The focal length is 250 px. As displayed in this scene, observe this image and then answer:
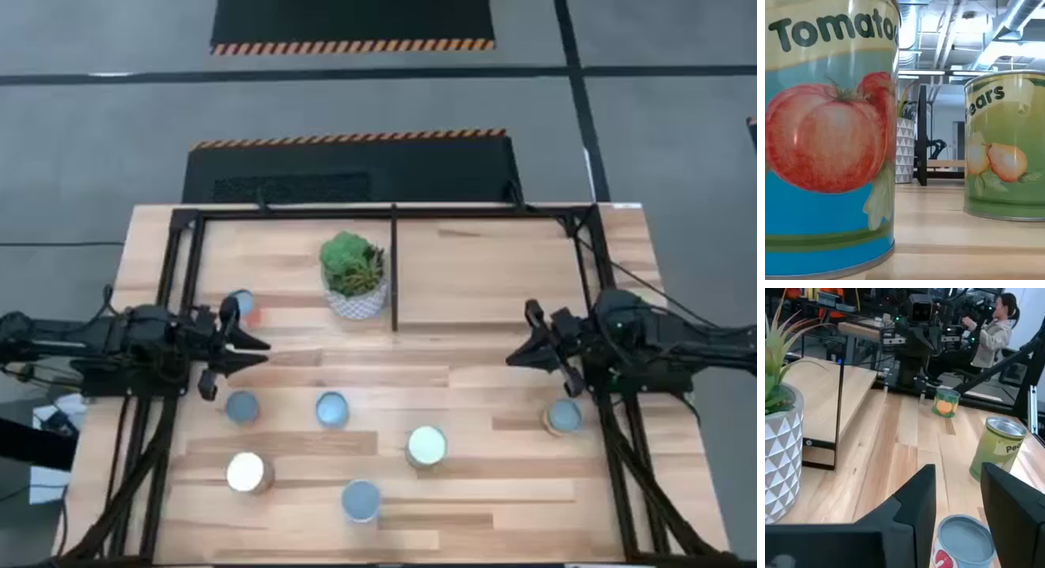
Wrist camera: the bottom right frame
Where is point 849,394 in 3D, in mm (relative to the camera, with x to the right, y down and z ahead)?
(-110, -68, 525)

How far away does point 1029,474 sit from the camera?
0.462 m

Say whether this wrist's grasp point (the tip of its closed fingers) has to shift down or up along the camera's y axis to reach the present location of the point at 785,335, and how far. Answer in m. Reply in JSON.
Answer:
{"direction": "up", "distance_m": 0.114}

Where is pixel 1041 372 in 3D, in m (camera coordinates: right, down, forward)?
(0.407, -0.166, 0.708)

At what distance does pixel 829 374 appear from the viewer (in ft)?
2.001

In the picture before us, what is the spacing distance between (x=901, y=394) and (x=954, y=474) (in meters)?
0.369

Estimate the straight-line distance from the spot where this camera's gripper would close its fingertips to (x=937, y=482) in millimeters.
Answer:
295

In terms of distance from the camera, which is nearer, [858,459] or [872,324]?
[858,459]

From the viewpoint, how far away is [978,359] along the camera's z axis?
7.172ft

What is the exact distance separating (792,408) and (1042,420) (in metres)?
0.735

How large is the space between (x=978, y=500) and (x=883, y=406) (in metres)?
0.346

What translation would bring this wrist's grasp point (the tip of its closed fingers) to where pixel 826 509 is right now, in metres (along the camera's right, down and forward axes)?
(-0.116, 0.076, 0.203)

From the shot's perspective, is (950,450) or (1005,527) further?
(950,450)

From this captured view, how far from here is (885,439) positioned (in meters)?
0.486

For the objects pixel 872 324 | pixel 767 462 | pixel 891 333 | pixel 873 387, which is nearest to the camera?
pixel 767 462

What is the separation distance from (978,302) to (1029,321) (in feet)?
6.623

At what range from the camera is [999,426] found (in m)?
0.382

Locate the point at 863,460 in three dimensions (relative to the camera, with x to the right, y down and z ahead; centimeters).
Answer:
(-6.5, 5.2, 41.3)

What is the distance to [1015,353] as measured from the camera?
0.727 metres

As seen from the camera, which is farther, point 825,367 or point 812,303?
point 812,303

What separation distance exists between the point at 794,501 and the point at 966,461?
0.953ft

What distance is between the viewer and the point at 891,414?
1.963 feet

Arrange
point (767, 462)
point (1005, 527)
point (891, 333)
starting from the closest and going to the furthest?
point (1005, 527) < point (767, 462) < point (891, 333)

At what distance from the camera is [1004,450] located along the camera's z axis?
14.78 inches

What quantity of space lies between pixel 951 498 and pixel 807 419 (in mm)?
247

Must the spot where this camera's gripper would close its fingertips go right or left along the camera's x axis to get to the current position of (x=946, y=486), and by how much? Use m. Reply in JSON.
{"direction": "right", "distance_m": 0.043}

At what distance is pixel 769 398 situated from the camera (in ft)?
0.789
